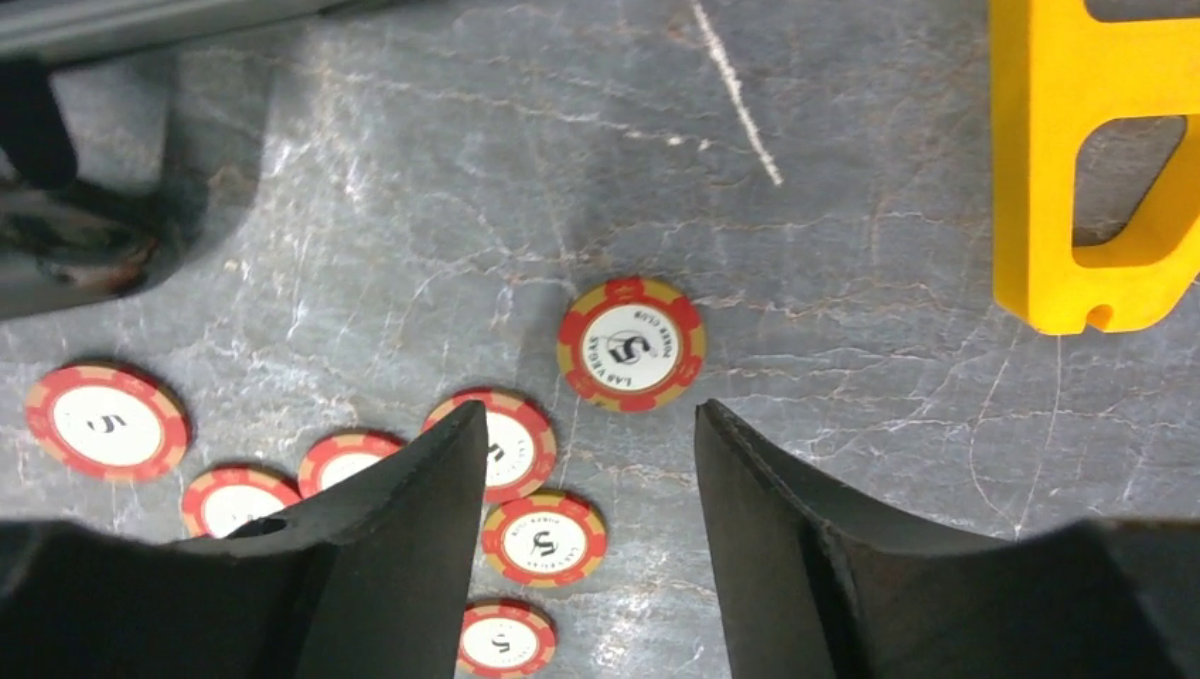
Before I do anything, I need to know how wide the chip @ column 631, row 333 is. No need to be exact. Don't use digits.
Four centimetres
